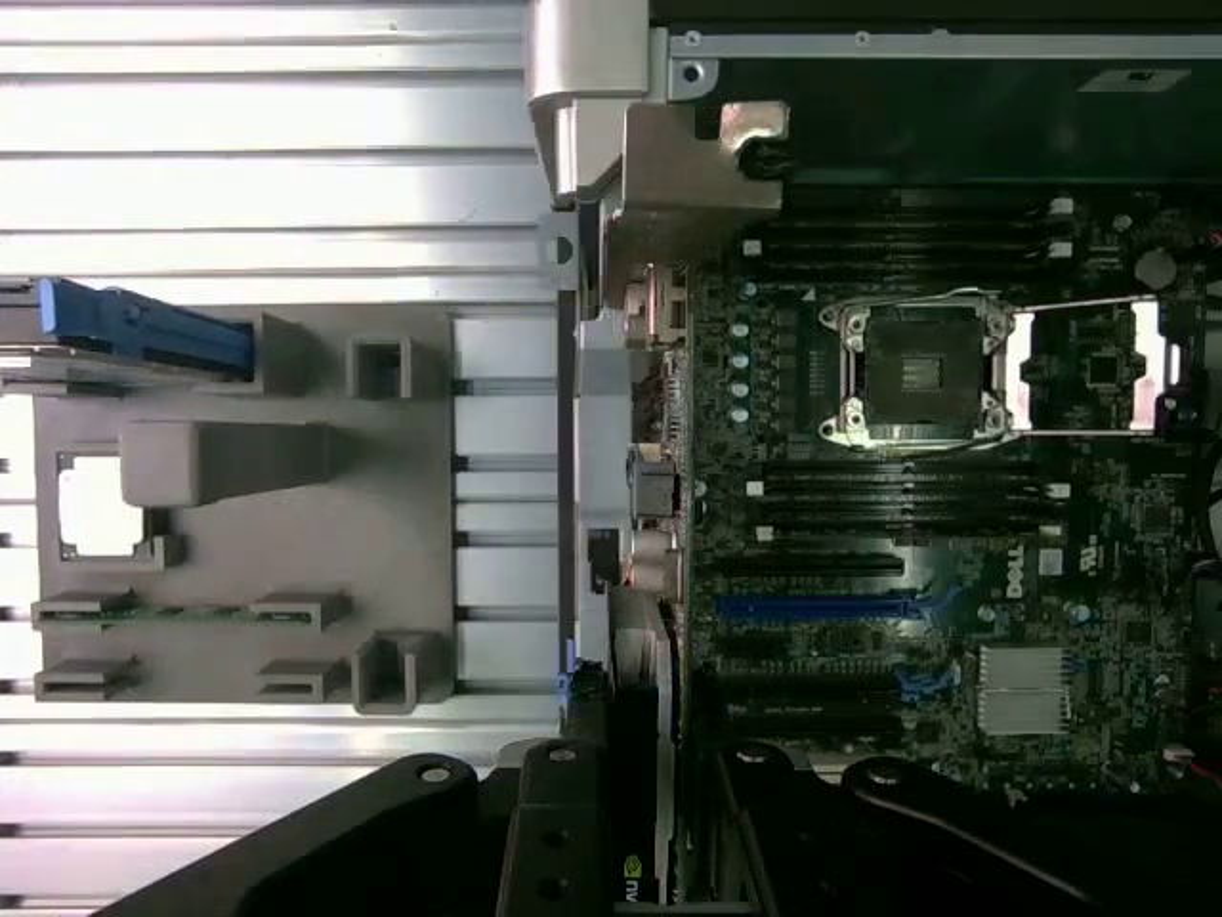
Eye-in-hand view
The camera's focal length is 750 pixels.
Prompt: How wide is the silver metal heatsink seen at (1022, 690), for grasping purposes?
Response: 1.7 inches

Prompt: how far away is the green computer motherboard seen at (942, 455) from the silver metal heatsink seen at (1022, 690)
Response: 4.9 inches

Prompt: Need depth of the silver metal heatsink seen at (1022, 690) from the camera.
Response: 14.8 inches

